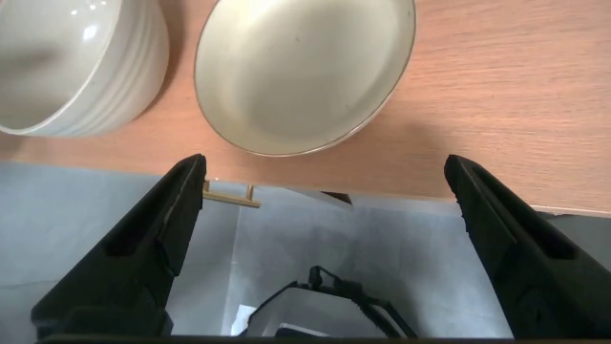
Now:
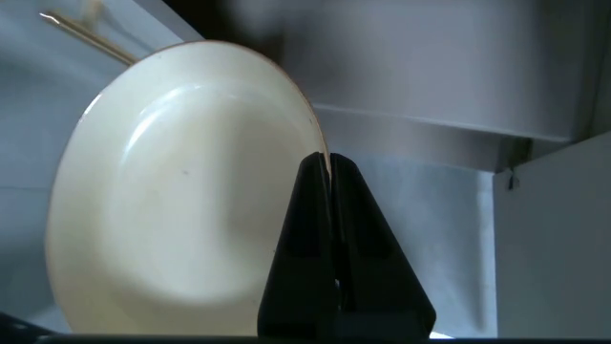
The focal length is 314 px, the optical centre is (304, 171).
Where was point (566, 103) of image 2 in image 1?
hidden
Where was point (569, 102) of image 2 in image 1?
hidden
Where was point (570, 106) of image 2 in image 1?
hidden
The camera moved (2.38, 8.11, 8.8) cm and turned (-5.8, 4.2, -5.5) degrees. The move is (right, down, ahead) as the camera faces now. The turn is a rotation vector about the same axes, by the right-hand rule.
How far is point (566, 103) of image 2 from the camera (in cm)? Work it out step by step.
Same point in image 1: hidden, so can't triangulate
Estimated depth ≈ 35.1 cm
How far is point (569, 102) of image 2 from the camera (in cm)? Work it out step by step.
Same point in image 1: hidden, so can't triangulate
Estimated depth ≈ 35.0 cm
